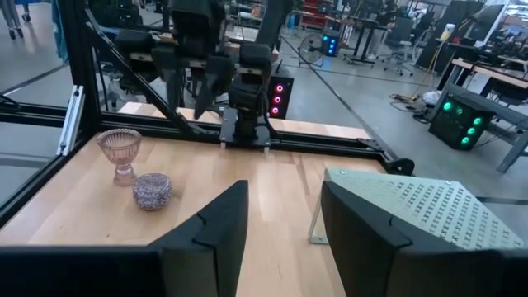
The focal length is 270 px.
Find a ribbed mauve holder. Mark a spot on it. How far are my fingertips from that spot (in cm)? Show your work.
Where the fingertips would meet: pixel (288, 192), depth ≈ 10.9 cm
Ribbed mauve holder: pixel (118, 140), depth ≈ 47.2 cm
Ahead = object depth − fingertip depth = 47.2 − 10.9 = 36.3 cm
Right of the fingertips ≈ -26.7 cm
Down from the fingertips ≈ -3.0 cm
Distance = √(ahead² + right² + down²) = √(36.3² + (-26.7)² + (-3.0)²) = 45.2 cm
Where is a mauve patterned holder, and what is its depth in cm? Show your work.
Location: (151, 189)
Opposite edges: (133, 191), (171, 191)
Size in pixels = 171 − 133 = 38 px
Real size ≈ 5.8 cm
Distance from the camera = focal length × real size ÷ size in pixels = 270 × 5.8 ÷ 38 = 41.2 cm
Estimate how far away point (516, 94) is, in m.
2.928
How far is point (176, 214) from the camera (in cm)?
44.9
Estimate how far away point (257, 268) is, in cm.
38.5
